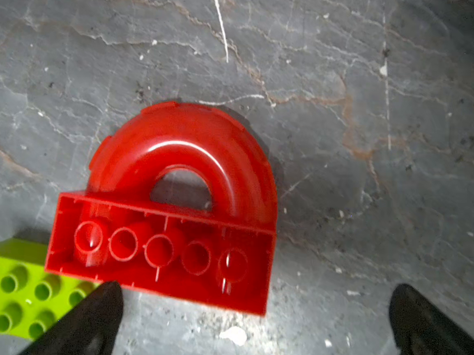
Where along the depth axis is the green brick at pixel <7, 288>, counting from the camera? Reply in plain English.

The green brick at pixel <7, 288> sits 12.3 centimetres from the camera.

gripper pushed 12 centimetres where it points... still short of the red arch at pixel <178, 190>?

No.

With a tolerance of 1.9 centimetres, is the gripper pointed at the red arch at pixel <178, 190>?

No.

Should the TCP slide left or right to align with the green brick at pixel <7, 288>? Reply in plain English.

Relative to the end effector, the green brick at pixel <7, 288> falls on the left.

